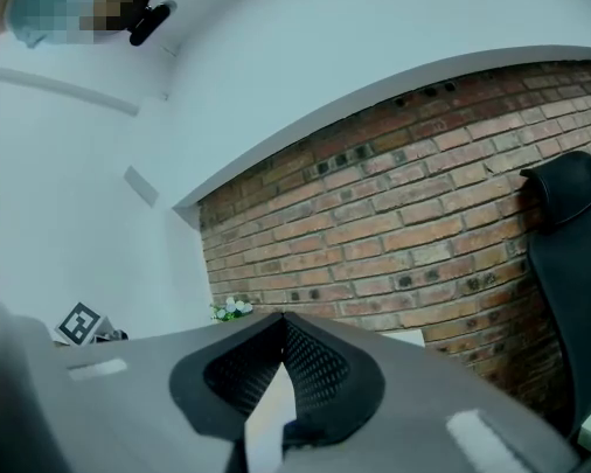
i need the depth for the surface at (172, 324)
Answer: Looks like 68.3 cm.
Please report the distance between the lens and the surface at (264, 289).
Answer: Somewhere near 69.4 cm.
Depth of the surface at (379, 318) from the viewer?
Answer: It's about 49.4 cm away.
